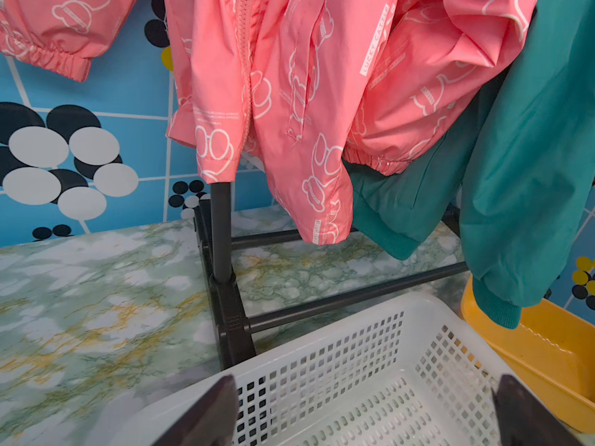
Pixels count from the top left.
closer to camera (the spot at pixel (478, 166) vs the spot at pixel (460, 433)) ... The spot at pixel (478, 166)
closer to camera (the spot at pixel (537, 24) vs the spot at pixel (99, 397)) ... The spot at pixel (537, 24)
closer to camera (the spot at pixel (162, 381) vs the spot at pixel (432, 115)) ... The spot at pixel (432, 115)
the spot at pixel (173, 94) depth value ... 51.8 cm
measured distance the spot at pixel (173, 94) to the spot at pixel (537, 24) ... 48.5 cm
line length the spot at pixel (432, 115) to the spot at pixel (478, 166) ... 6.7 cm
